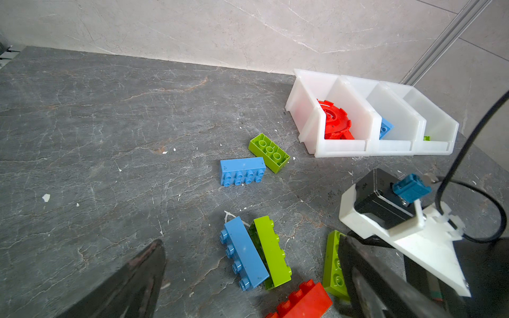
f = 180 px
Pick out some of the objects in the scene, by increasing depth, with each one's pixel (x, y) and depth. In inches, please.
1. red toy brick: [311, 300]; 6.7 in
2. blue toy brick: [248, 263]; 7.0 in
3. green toy brick: [333, 282]; 7.7 in
4. green toy brick: [262, 234]; 7.8 in
5. blue toy brick: [236, 171]; 9.6 in
6. green toy brick: [275, 158]; 11.2 in
7. red toy brick: [338, 124]; 13.7 in
8. blue toy brick: [386, 126]; 14.0 in
9. white plastic bin: [387, 118]; 16.3 in

